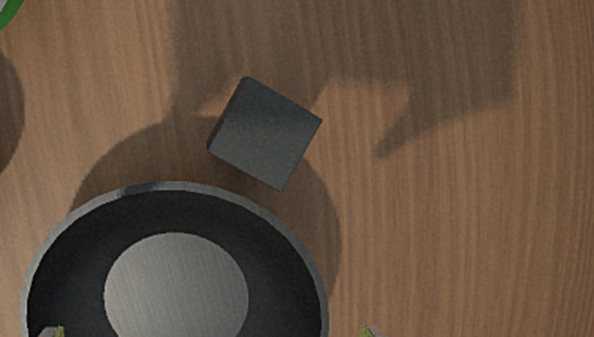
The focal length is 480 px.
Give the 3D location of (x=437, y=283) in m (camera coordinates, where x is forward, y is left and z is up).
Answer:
(0.219, -0.068, -0.052)

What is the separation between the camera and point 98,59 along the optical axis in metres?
0.173

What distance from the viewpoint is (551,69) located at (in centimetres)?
21.3

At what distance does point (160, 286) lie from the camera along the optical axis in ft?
0.621

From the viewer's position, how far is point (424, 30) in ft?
0.647

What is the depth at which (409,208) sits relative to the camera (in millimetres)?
209

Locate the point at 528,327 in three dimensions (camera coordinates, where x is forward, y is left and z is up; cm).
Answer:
(23.7, -13.2, -8.1)

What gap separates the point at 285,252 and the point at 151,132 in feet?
0.228

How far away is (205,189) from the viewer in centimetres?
15.5

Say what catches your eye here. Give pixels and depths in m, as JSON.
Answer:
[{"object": "cube", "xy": [262, 134], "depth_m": 0.162}, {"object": "bowl", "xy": [177, 316], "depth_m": 0.193}]

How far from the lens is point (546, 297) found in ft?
0.774

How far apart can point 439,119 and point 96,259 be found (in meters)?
0.156

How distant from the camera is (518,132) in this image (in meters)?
0.214
